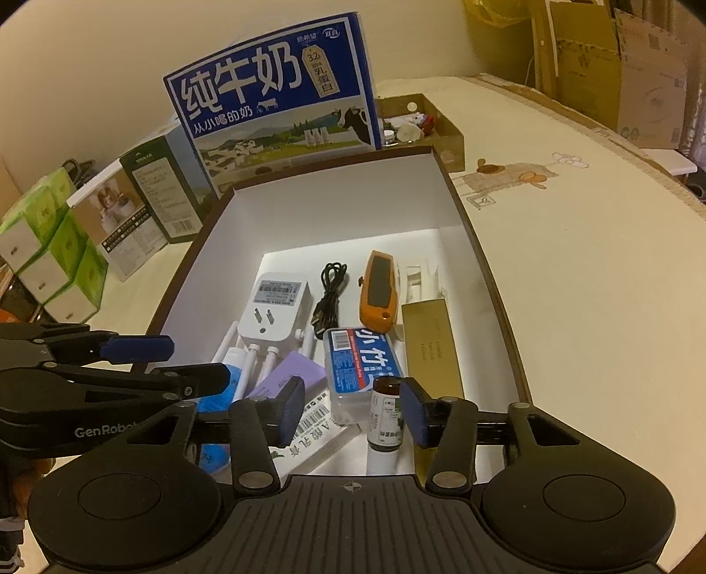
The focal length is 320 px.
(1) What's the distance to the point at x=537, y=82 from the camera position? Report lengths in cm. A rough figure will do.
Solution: 82 centimeters.
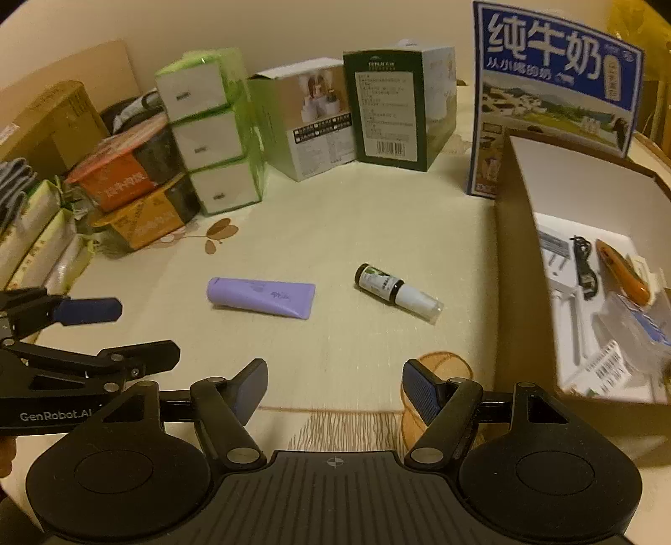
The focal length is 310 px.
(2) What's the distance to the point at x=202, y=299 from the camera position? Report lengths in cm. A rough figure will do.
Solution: 34 centimeters.
